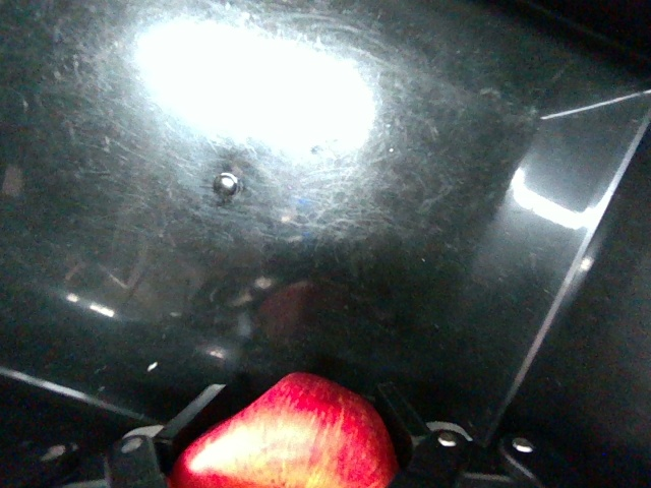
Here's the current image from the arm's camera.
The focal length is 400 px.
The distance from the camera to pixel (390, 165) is 16 cm.
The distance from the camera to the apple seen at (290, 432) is 11 cm.
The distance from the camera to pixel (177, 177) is 16 cm.
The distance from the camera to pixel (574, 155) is 16 cm.
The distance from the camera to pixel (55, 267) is 16 cm.
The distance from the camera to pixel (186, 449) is 11 cm.
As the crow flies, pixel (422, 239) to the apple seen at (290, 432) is 9 cm.
